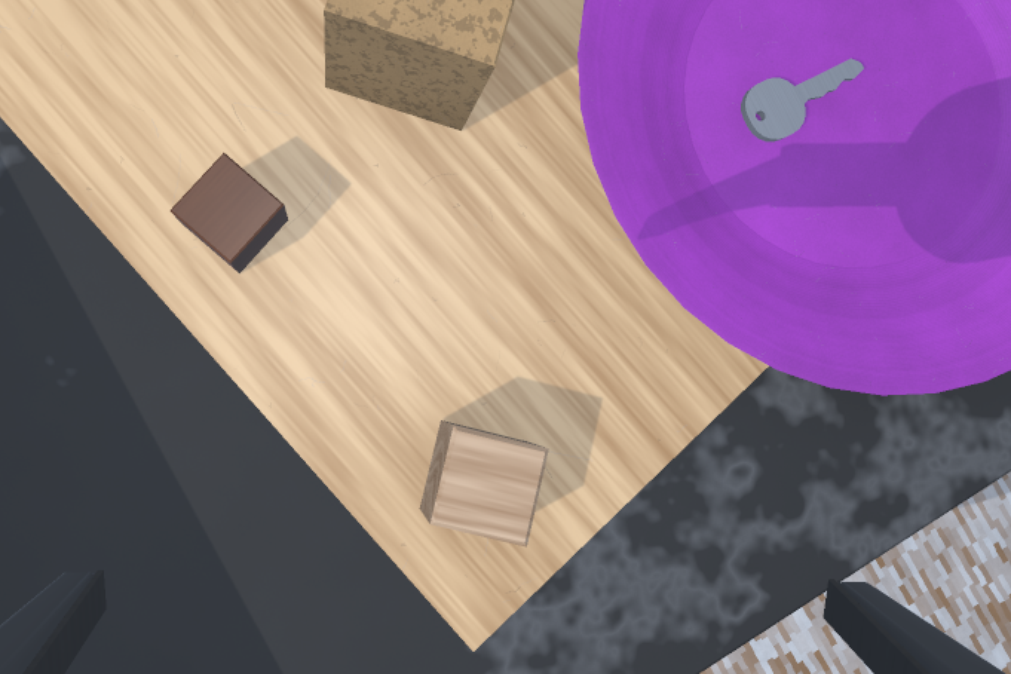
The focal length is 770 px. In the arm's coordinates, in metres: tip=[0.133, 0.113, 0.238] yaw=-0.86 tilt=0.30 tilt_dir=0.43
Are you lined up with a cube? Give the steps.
Cube: at (483, 483)
Where the gripper would land: (382, 459)
Gap right in the picture ≈ 0.031 m
Gap up in the picture ≈ -0.004 m
Picture right, in the arm's axes = (cos(yaw), sin(yaw)) = (cos(-0.86), sin(-0.86)) = (0.652, -0.758)
Picture up, in the arm's axes = (-sin(yaw), cos(yaw)) = (0.758, 0.652)
Move = gap right * picture right + gap up * picture up = 0.031 * (0.652, -0.758) + (-0.004) * (0.758, 0.652) = (0.017, -0.026) m
Goal = tip + move = (0.133, 0.113) + (0.017, -0.026) = (0.150, 0.087) m
Length of the move = sqrt(0.017^2 + (-0.026)^2) = 0.031 m
Lined up (within 0.02 m)? 0.031 >= 0.02, so no
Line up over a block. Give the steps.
Block: at (230, 213)
Where the gripper would land: (382, 459)
Gap right in the picture ≈ -0.054 m
Gap up in the picture ≈ 0.085 m
Picture right, in the arm's axes = (cos(yaw), sin(yaw)) = (cos(-0.86), sin(-0.86)) = (0.652, -0.758)
Picture up, in the arm's axes = (-sin(yaw), cos(yaw)) = (0.758, 0.652)
Move = gap right * picture right + gap up * picture up = -0.054 * (0.652, -0.758) + 0.085 * (0.758, 0.652) = (0.029, 0.096) m
Goal = tip + move = (0.133, 0.113) + (0.029, 0.096) = (0.162, 0.209) m
Length of the move = sqrt(0.029^2 + 0.096^2) = 0.100 m
Lined up before moving (within 0.02 m)? 0.100 >= 0.02, so no
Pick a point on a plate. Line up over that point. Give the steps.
Plate: at (845, 201)
Where the gripper would land: (382, 459)
Gap right in the picture ≈ 0.180 m
Gap up in the picture ≈ 0.101 m
Picture right, in the arm's axes = (cos(yaw), sin(yaw)) = (cos(-0.86), sin(-0.86)) = (0.652, -0.758)
Picture up, in the arm's axes = (-sin(yaw), cos(yaw)) = (0.758, 0.652)
Move = gap right * picture right + gap up * picture up = 0.180 * (0.652, -0.758) + 0.101 * (0.758, 0.652) = (0.194, -0.071) m
Goal = tip + move = (0.133, 0.113) + (0.194, -0.071) = (0.327, 0.042) m
Length of the move = sqrt(0.194^2 + (-0.071)^2) = 0.207 m
Lined up before moving (within 0.02 m)? 0.207 >= 0.02, so no
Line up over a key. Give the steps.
Key: at (789, 101)
Where the gripper would land: (382, 459)
Gap right in the picture ≈ 0.156 m
Gap up in the picture ≈ 0.139 m
Picture right, in the arm's axes = (cos(yaw), sin(yaw)) = (cos(-0.86), sin(-0.86)) = (0.652, -0.758)
Picture up, in the arm's axes = (-sin(yaw), cos(yaw)) = (0.758, 0.652)
Move = gap right * picture right + gap up * picture up = 0.156 * (0.652, -0.758) + 0.139 * (0.758, 0.652) = (0.207, -0.028) m
Goal = tip + move = (0.133, 0.113) + (0.207, -0.028) = (0.340, 0.085) m
Length of the move = sqrt(0.207^2 + (-0.028)^2) = 0.209 m
Lined up before moving (within 0.02 m)? 0.209 >= 0.02, so no
